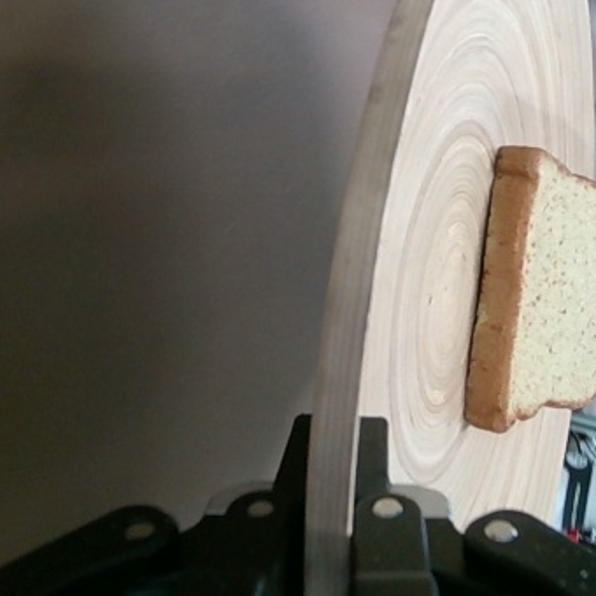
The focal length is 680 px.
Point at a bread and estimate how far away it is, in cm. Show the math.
Pixel: (558, 256)
Edges: (540, 407), (571, 172)
Size in pixels = √((571 − 540)² + (407 − 172)²) = 237 px
Actual size ≈ 9.5 cm
Depth = focal length × actual size / size in pixels = 680 × 9.5 / 237 = 27.3 cm
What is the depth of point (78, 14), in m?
0.22
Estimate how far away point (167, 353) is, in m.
0.29
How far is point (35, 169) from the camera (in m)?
0.21
